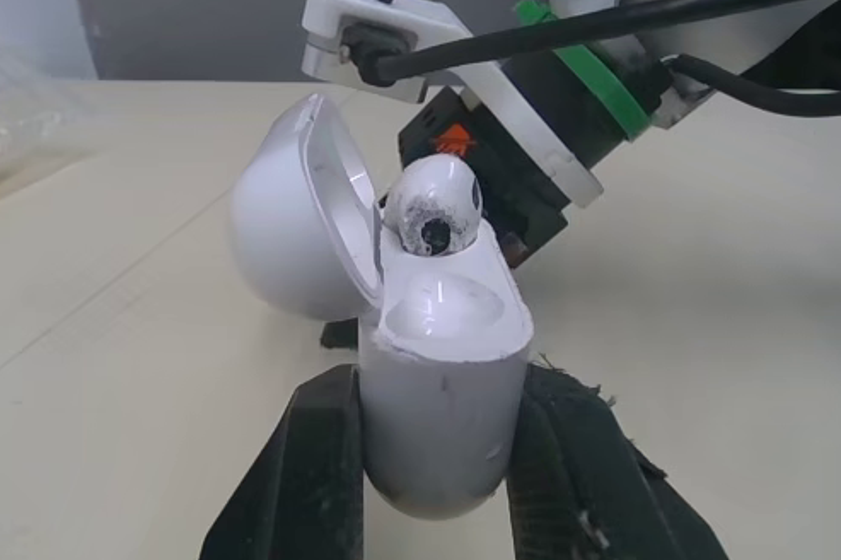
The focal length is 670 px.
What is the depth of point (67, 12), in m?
0.764
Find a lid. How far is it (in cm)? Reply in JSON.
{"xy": [306, 215], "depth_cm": 8.0}
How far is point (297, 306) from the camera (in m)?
0.088
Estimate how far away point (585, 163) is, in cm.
20.4
